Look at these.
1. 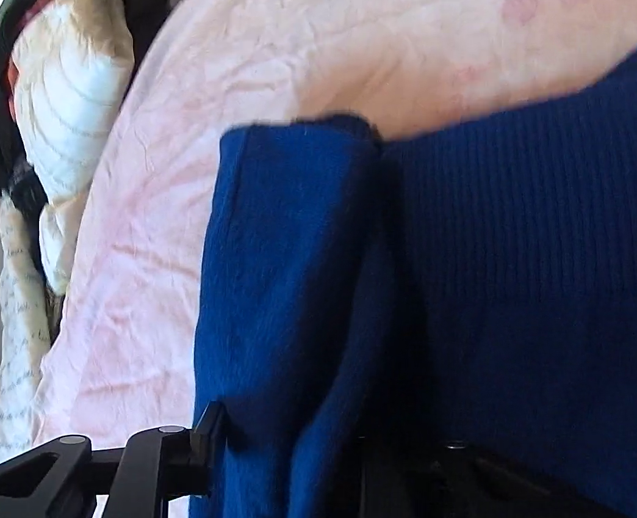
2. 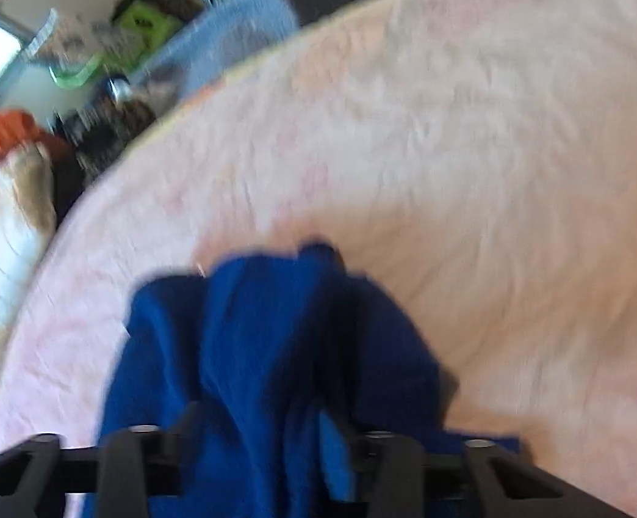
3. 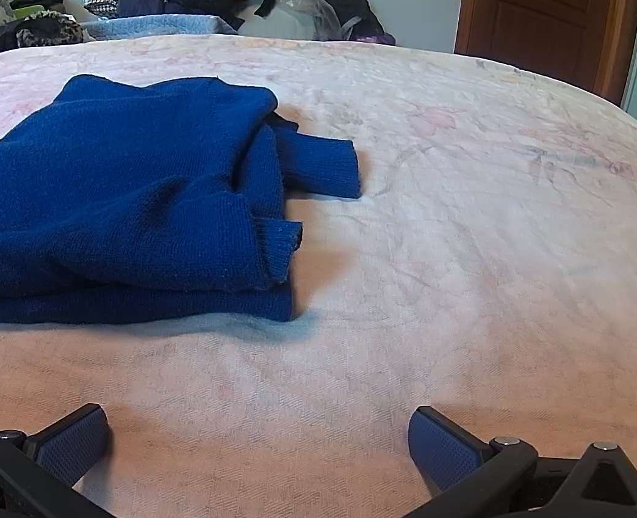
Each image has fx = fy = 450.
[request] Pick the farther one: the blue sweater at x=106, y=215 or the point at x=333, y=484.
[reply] The blue sweater at x=106, y=215.
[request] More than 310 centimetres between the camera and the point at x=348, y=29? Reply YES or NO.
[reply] NO.
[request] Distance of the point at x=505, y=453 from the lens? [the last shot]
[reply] 8.3 centimetres.
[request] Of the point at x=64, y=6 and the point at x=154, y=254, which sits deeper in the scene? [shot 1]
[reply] The point at x=64, y=6.
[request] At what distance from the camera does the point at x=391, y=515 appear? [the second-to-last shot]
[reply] 6.2 centimetres.
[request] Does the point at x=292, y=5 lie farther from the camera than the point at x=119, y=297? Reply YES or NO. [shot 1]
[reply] NO.
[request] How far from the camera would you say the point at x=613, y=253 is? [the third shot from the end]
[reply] 9.9 centimetres.
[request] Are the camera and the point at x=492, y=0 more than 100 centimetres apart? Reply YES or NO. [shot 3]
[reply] YES.
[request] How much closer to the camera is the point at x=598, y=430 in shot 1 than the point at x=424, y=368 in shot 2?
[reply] 6.7 centimetres.
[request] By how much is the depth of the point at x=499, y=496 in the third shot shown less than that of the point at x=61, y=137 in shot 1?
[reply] 47.2 centimetres.
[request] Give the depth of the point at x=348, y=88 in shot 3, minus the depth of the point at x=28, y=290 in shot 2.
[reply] -19.6 centimetres.
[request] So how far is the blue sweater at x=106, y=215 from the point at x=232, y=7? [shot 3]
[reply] 173.0 centimetres.
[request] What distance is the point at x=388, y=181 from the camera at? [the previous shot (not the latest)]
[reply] 24.3 centimetres.
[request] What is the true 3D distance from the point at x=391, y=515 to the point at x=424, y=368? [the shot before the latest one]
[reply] 9.8 centimetres.
